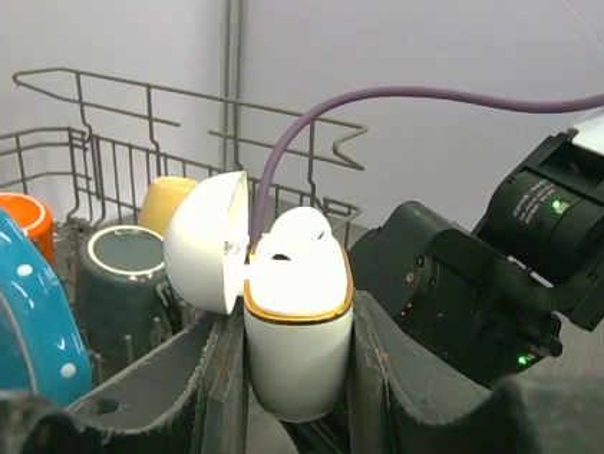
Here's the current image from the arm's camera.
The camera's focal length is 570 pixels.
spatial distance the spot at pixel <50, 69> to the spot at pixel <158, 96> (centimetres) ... 19.4
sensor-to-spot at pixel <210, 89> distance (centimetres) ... 96.2
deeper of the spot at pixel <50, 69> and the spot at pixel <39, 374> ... spot at pixel <50, 69>
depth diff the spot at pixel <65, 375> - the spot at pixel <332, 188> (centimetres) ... -65.2
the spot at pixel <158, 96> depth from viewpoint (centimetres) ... 87.3
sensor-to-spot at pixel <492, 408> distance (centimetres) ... 3.9
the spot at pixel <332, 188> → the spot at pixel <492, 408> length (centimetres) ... 90.4
